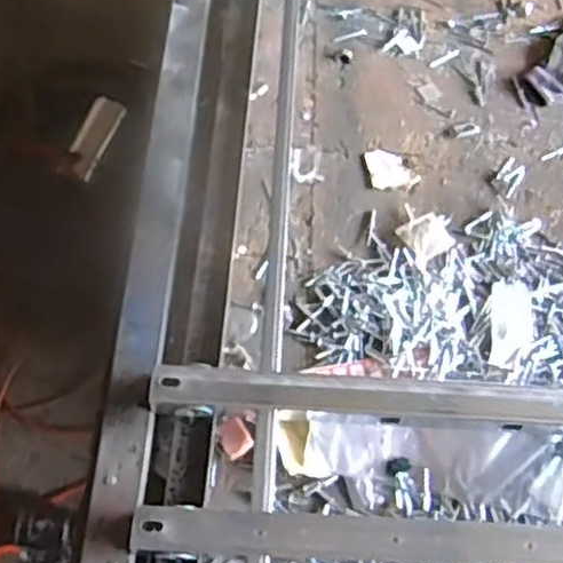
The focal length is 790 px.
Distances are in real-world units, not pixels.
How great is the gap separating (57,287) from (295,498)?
3.237 feet

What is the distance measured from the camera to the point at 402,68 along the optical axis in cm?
112.2

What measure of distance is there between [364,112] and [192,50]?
24.4 cm

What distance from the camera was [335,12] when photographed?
1.161 m

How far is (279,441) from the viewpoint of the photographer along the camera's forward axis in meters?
0.845

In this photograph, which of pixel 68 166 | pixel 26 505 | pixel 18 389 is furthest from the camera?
pixel 68 166

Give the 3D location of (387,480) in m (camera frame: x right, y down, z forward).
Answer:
(0.114, 0.213, 0.847)

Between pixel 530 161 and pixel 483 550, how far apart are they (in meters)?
0.534

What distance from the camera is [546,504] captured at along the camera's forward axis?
82.6cm

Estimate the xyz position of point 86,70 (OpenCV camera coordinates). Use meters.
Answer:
(-0.476, -0.516, 1.951)

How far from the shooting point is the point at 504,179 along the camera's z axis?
102.5cm

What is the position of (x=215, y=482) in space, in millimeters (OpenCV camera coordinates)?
(-69, 214, 847)

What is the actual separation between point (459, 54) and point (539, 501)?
64.5 cm

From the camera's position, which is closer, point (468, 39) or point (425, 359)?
point (425, 359)

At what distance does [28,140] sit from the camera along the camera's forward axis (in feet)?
6.062

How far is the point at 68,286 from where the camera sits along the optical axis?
5.474ft

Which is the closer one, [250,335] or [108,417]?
[108,417]

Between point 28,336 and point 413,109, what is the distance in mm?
949

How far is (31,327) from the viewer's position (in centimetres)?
163.5

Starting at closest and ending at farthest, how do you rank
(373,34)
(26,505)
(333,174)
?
(333,174), (373,34), (26,505)

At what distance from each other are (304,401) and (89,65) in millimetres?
1422

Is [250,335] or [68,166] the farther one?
[68,166]

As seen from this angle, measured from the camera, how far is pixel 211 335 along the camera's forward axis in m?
0.865
